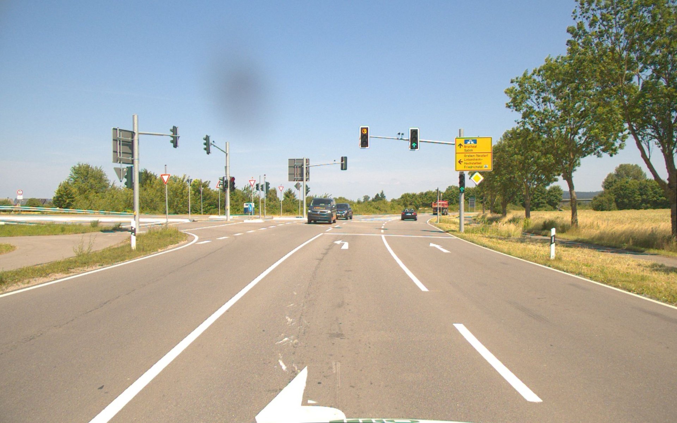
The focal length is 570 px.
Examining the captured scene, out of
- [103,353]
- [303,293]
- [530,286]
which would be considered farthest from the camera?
[530,286]

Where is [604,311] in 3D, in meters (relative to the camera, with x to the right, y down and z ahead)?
(4.02, 1.53, 8.79)

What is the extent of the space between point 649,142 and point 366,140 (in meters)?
15.8

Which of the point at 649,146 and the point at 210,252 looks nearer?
the point at 210,252

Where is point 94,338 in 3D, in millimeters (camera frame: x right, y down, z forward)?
(-2871, 1427, 6544)

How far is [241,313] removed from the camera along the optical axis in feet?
26.4

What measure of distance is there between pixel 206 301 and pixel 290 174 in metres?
51.0

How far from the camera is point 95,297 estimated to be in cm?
938

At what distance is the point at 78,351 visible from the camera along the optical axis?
5.92 m

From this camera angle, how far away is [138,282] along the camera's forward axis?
1115 cm

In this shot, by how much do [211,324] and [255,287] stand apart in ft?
10.7

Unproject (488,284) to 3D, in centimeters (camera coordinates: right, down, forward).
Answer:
(289, 147, 1143)

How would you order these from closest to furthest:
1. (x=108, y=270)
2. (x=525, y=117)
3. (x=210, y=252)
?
(x=108, y=270) < (x=210, y=252) < (x=525, y=117)

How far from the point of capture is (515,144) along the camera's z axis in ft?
174

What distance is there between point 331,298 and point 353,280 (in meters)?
2.32

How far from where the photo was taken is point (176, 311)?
27.0 feet

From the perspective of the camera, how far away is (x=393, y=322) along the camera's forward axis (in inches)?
300

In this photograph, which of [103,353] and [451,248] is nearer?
[103,353]

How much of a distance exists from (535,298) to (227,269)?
278 inches

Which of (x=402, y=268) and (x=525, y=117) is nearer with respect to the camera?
(x=402, y=268)

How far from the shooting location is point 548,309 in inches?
349

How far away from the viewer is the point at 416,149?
35481 millimetres

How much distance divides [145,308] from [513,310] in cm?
551
